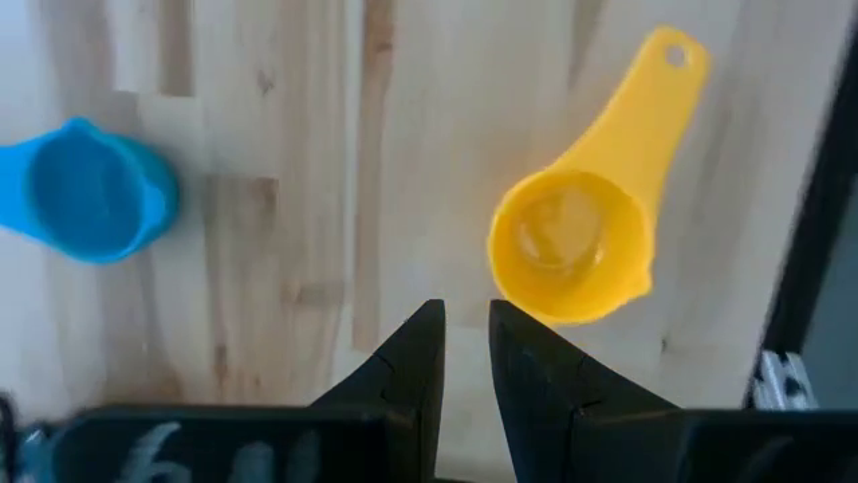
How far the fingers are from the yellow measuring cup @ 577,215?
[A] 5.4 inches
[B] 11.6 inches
[A]

